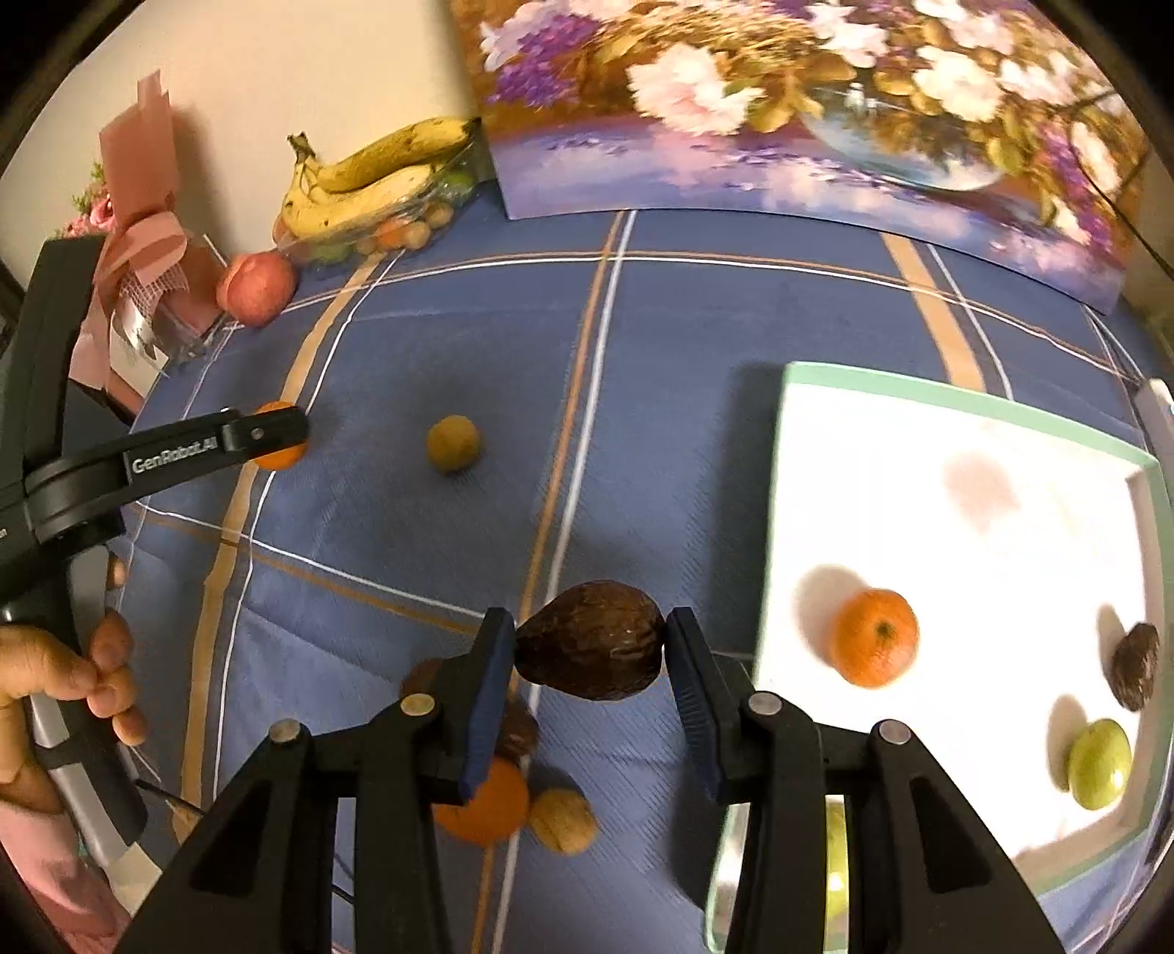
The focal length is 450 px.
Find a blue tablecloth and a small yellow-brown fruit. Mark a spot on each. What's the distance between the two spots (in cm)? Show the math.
Blue tablecloth: at (660, 411), depth: about 20.5 cm
Small yellow-brown fruit: at (452, 442), depth: about 20.3 cm
Difference in the image plane: about 9.8 cm
Depth difference = 20.5 - 20.3 = 0.2 cm
Total distance = sqrt(difference in the image plane^2 + depth difference^2) = sqrt(9.8^2 + 0.2^2) = 9.8 cm
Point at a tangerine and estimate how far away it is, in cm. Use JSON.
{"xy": [877, 637], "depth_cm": 12.1}
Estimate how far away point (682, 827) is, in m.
0.14
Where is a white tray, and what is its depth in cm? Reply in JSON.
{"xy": [954, 469], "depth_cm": 16.0}
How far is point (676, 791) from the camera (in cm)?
14.2
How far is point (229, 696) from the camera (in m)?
0.19
